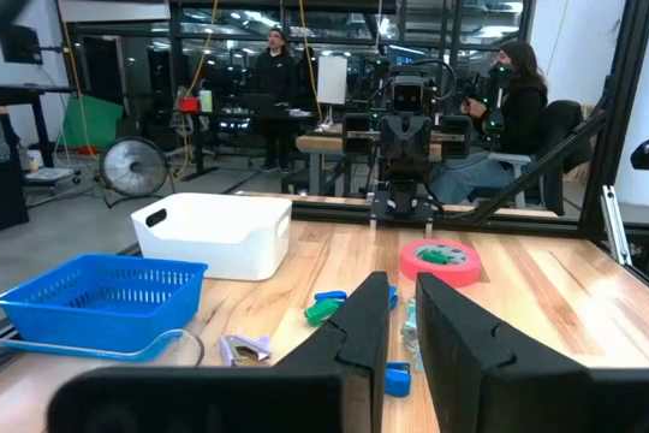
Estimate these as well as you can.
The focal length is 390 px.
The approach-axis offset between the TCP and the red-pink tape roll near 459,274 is 379 millimetres.
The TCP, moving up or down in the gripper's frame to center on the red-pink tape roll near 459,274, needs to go 196 millimetres down.
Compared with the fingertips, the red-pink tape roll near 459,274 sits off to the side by 114 millimetres to the right.
